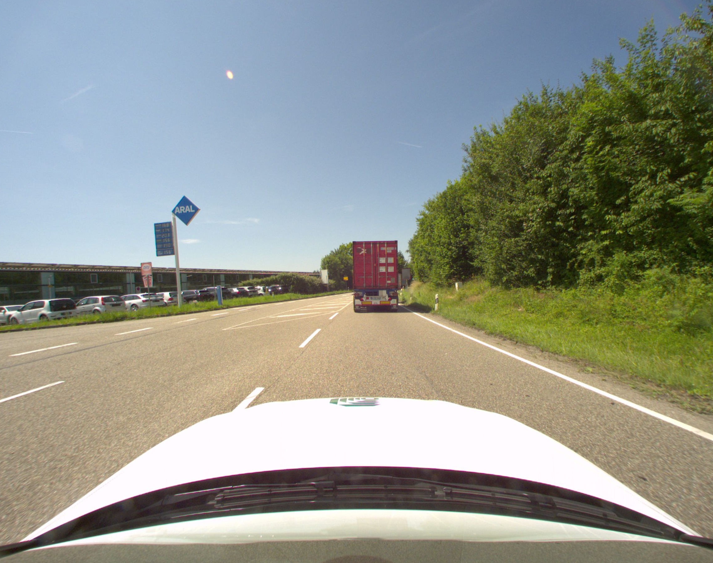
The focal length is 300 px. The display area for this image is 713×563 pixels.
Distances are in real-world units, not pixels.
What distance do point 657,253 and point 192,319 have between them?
18.4 metres

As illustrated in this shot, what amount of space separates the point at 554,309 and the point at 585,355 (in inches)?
216

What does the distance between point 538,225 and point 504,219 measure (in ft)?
10.2

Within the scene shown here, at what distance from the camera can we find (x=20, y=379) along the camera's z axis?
207 inches

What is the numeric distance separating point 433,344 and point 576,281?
755 centimetres

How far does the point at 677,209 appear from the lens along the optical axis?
8314mm

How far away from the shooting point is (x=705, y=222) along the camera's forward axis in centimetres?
785

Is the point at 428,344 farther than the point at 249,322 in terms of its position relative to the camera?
No

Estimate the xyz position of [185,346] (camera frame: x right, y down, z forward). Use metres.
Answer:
(-4.46, 1.67, 7.75)

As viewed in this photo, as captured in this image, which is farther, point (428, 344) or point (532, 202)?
point (532, 202)

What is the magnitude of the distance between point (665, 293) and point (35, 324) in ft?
87.0

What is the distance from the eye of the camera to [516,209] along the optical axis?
13025mm

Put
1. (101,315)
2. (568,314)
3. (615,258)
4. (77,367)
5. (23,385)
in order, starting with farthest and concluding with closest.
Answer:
(101,315), (568,314), (615,258), (77,367), (23,385)

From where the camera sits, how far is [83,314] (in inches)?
674

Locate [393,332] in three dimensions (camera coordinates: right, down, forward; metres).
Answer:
(1.16, 1.60, 9.52)

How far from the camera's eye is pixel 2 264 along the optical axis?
82.5 ft

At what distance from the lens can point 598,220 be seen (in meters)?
10.1

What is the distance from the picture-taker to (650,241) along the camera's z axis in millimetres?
9135

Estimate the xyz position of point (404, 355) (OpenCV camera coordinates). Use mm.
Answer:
(1014, 1567, 6424)

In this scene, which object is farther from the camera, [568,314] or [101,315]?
[101,315]

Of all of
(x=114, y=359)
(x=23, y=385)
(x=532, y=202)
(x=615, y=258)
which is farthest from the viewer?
(x=532, y=202)

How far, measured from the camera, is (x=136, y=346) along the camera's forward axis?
26.1 ft

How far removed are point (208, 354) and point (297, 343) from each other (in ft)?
7.08
